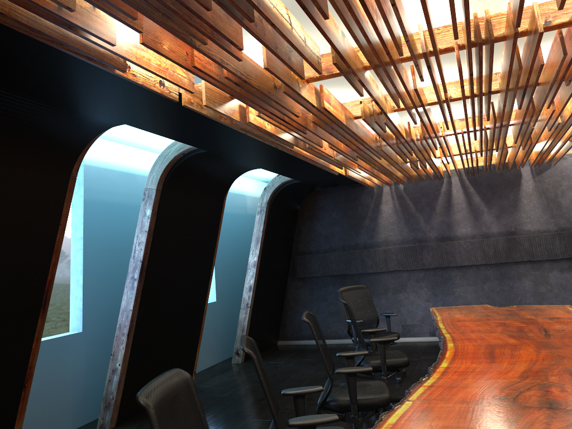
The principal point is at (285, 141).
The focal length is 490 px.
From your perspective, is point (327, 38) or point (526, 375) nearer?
point (327, 38)

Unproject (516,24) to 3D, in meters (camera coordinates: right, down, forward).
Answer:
(1.34, -0.67, 2.84)

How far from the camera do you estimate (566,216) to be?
8.58m

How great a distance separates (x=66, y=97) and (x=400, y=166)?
511 cm

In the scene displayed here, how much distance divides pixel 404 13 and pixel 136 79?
5.77ft

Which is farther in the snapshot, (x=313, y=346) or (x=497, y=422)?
(x=313, y=346)

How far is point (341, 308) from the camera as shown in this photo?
9.71m

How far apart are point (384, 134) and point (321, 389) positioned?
2.89 m

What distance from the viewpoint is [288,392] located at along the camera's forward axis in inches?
134

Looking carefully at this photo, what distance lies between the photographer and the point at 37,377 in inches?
209

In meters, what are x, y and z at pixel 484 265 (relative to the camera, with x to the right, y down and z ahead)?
(3.61, 2.26, 8.92)

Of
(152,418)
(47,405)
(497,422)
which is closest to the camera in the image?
(152,418)

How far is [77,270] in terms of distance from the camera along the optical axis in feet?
20.3

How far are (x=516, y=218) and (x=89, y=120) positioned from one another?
7.62 meters

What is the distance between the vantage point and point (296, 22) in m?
2.99

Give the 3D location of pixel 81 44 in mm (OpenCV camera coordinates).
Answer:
(-1125, -529, 2700)

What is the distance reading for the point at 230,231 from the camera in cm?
1000

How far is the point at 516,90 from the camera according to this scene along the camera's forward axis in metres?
4.14

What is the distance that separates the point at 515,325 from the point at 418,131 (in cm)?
235

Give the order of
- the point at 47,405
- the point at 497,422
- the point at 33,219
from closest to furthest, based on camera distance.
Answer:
the point at 497,422
the point at 33,219
the point at 47,405

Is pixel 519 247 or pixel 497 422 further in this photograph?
pixel 519 247

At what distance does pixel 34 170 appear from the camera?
4261 mm

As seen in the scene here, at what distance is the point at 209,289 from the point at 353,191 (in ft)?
12.9
